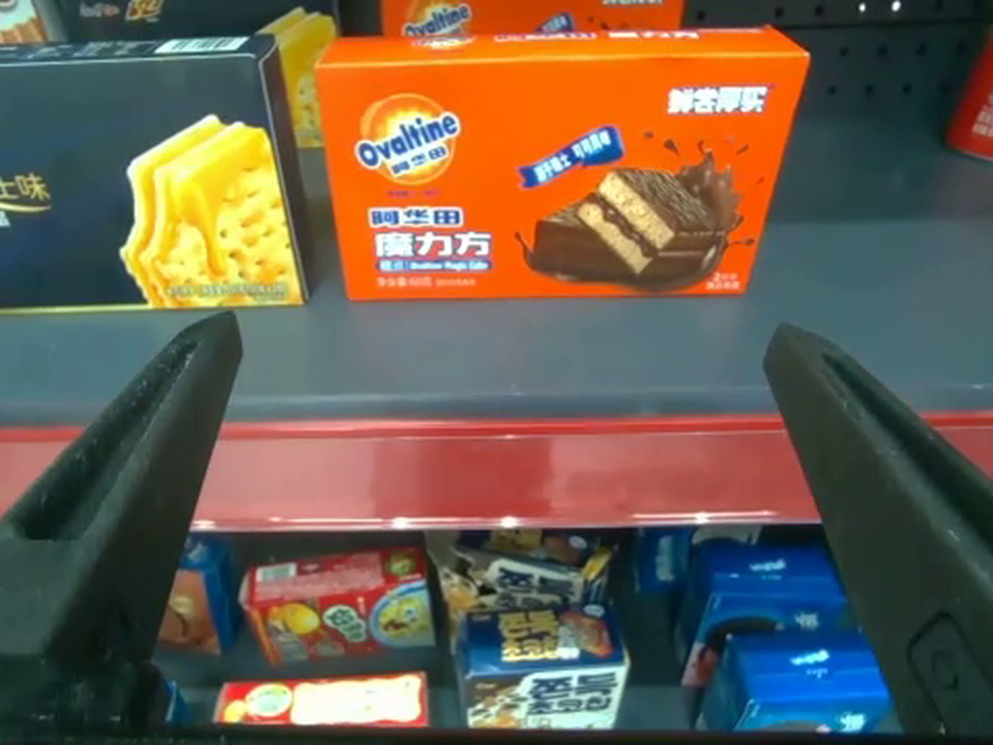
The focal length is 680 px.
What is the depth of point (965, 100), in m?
0.41
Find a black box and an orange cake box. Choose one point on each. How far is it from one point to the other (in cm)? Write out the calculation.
Black box: pixel (92, 176), depth ≈ 26.3 cm
Orange cake box: pixel (557, 158), depth ≈ 25.9 cm
Difference in the image plane ≈ 18.1 cm
Depth difference = 26.3 − 25.9 = 0.4 cm
Distance = √(difference in the image plane² + depth difference²) = √(18.1² + 0.4²) = 18.1 cm
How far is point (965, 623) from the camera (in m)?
0.07
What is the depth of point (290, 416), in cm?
25.3
